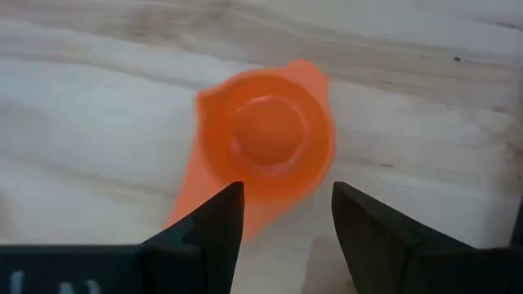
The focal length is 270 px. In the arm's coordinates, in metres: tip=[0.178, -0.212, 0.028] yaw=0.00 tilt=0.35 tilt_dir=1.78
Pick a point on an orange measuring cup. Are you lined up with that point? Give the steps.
Orange measuring cup: pixel (264, 142)
Spot straight below the gripper: (289, 181)
Offset right in the picture ≈ -0.013 m
Offset up in the picture ≈ 0.020 m
Picture right, in the arm's axes = (cos(yaw), sin(yaw)) = (cos(0.00), sin(0.00)) = (1.000, 0.000)
Picture up, in the arm's axes = (-sin(yaw), cos(yaw)) = (0.000, 1.000)
Move = offset right · picture right + offset up · picture up = -0.013 · (1.000, 0.000) + 0.020 · (0.000, 1.000) = (-0.013, 0.020) m
Target = tip + move = (0.178, -0.212) + (-0.013, 0.020) = (0.165, -0.192) m
Distance to move = √((-0.013)² + 0.020²) = 0.024 m
Lined up (within 0.02 m)? 0.024 ≥ 0.02, so no
